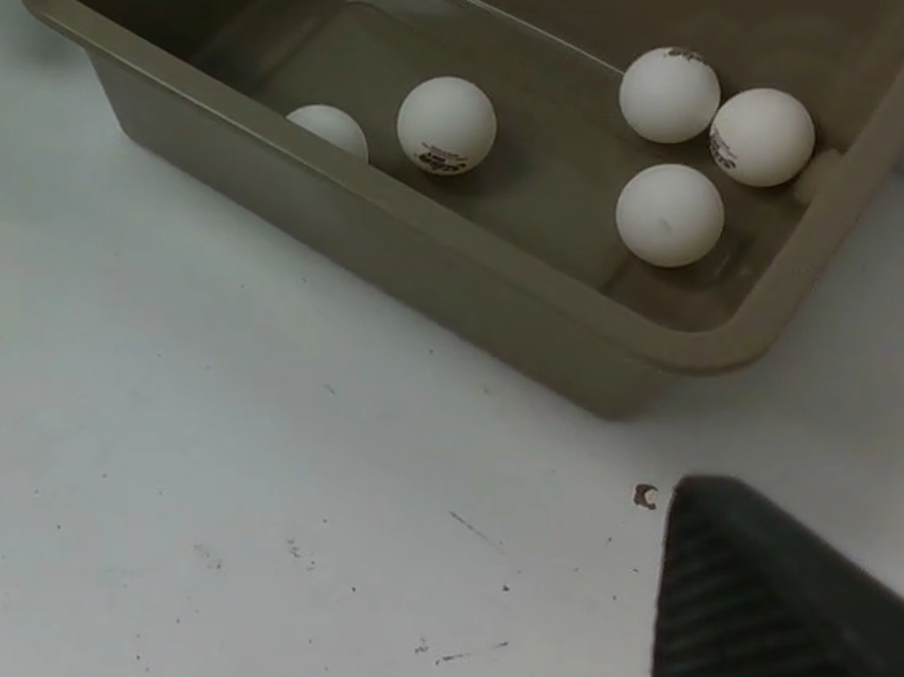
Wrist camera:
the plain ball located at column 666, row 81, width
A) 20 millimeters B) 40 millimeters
B)

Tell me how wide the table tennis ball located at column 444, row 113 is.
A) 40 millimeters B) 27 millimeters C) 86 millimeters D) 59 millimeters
A)

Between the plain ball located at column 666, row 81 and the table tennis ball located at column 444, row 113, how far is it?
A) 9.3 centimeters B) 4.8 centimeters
A)

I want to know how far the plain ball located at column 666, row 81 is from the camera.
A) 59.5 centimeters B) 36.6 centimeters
A)

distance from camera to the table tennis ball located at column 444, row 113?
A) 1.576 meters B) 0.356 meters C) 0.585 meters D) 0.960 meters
C)

